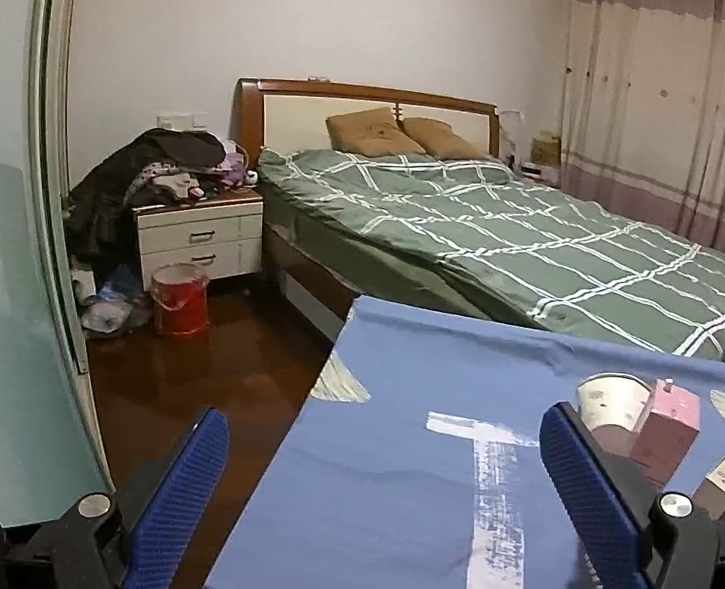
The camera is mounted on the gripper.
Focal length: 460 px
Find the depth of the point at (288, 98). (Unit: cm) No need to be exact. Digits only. 220
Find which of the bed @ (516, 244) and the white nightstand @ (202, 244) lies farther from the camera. white nightstand
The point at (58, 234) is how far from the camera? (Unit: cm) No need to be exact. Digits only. 125
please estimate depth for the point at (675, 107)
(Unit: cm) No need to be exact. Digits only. 244
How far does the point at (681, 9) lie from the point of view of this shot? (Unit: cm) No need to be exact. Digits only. 215
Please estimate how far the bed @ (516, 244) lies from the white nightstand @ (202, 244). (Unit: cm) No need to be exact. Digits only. 129
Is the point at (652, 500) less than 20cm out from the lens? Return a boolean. True
